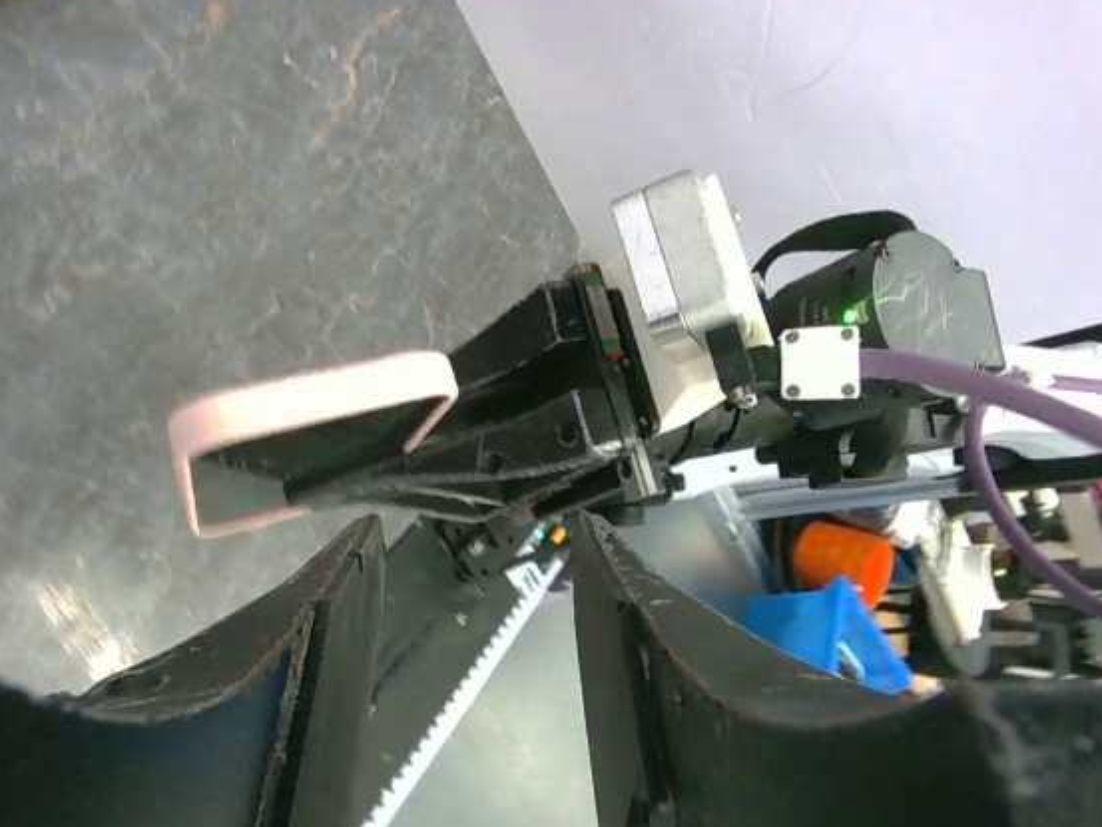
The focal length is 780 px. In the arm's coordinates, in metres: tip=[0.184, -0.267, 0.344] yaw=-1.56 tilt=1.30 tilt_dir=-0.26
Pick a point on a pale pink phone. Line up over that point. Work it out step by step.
Pale pink phone: pixel (303, 419)
Going straight down, the gripper lands at: (22, 620)
Error right in the picture ≈ -0.011 m (measured in the arm's xy plane; from this camera angle, the point appears right of the landing spot)
Error up in the picture ≈ 0.032 m
Picture right, in the arm's axes = (cos(yaw), sin(yaw)) = (cos(-1.56), sin(-1.56)) = (0.011, -1.000)
Picture up, in the arm's axes = (-sin(yaw), cos(yaw)) = (1.000, 0.011)
Move = error right · picture right + error up · picture up = -0.011 · (0.011, -1.000) + 0.032 · (1.000, 0.011) = (0.032, 0.011) m
Goal = tip + move = (0.184, -0.267) + (0.032, 0.011) = (0.216, -0.256) m
Distance to move = √(0.032² + 0.011²) = 0.034 m
Lined up before moving (within 0.02 m)? 0.034 ≥ 0.02, so no
